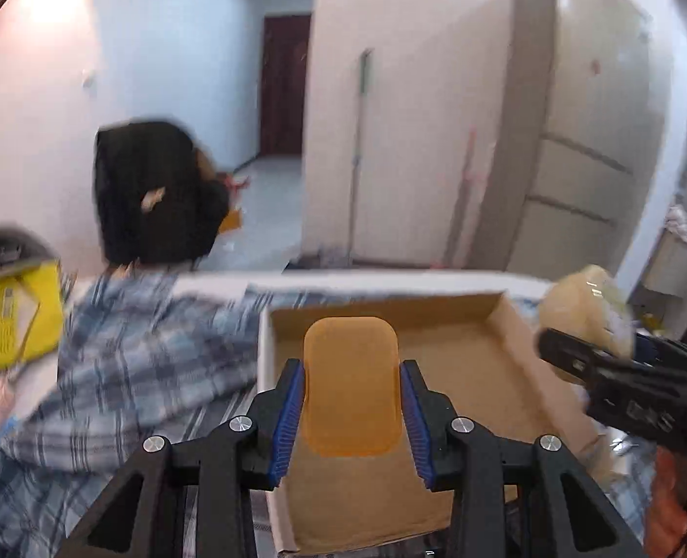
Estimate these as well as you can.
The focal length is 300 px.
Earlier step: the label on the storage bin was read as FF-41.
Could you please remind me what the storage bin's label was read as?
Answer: The storage bin's label was read as FF-41.
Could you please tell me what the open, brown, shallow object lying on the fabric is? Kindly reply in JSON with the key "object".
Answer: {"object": "cardboard box"}
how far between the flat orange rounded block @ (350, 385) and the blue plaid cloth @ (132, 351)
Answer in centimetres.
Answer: The distance is about 22.4cm.
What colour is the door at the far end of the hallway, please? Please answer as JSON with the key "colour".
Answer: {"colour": "dark brown"}
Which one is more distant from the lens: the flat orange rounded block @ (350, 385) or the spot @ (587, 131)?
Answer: The more distant is the spot @ (587, 131).
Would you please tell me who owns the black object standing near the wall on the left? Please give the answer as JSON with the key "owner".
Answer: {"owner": "I'm sorry, but the photo can't show who owns it"}
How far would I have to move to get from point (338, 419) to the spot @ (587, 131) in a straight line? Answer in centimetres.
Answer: About 124.2cm apart.
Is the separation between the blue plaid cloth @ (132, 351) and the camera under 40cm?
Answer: yes
